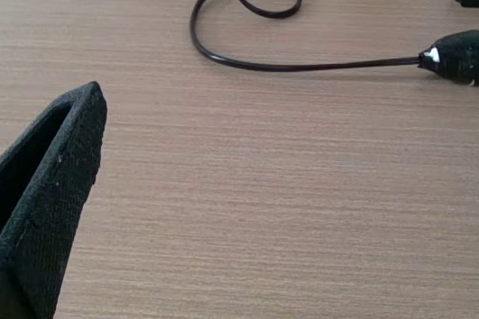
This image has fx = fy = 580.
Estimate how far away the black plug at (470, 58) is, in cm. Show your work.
Actual size ≈ 2.8 cm
Edges: (470, 31), (470, 84)
Apparent size = 84 − 31 = 53 px
Distance = focal length × actual size / apparent size = 580 × 2.8 / 53 = 30.6 cm
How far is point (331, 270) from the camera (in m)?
0.223
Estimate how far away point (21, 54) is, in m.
0.344
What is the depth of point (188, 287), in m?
0.218
